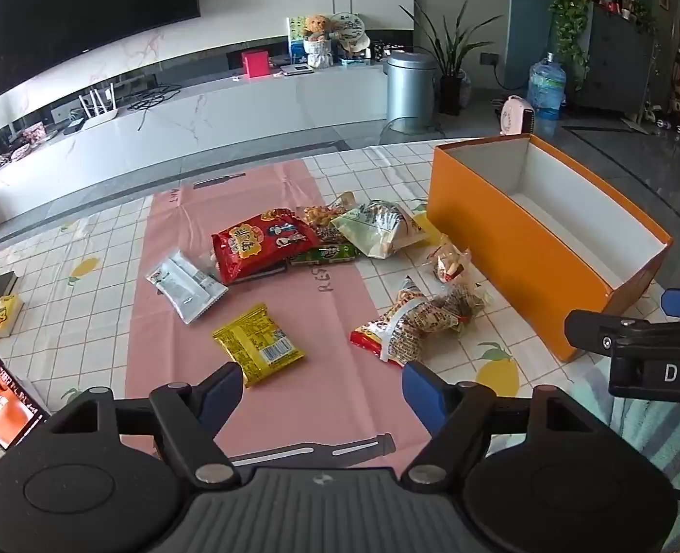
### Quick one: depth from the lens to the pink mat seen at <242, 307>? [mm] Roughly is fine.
411 mm

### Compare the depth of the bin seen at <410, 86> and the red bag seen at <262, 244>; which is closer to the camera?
The red bag

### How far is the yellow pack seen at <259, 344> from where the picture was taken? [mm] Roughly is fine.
359 mm

